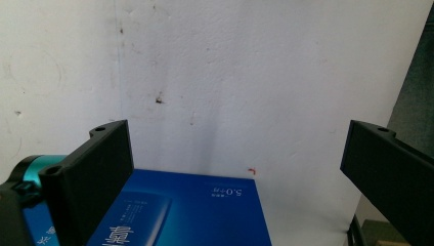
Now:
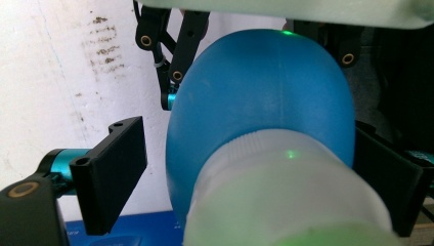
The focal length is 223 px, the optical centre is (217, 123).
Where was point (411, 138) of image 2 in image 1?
out of view
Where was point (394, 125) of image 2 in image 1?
out of view
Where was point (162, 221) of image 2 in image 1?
[194, 185]
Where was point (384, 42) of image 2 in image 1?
out of view
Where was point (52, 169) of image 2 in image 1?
on the gripper
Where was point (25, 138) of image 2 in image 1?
[38, 41]
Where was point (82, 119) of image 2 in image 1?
[121, 31]
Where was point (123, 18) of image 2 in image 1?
out of view
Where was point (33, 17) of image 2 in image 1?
out of view
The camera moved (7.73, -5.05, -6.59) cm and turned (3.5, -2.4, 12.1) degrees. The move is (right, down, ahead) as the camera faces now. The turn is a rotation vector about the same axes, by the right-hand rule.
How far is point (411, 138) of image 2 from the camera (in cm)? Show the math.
Same point in image 1: out of view, so can't triangulate
Depth ≈ 31.8 cm
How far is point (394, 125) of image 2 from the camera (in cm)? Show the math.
Same point in image 1: out of view, so can't triangulate
Depth ≈ 33.4 cm
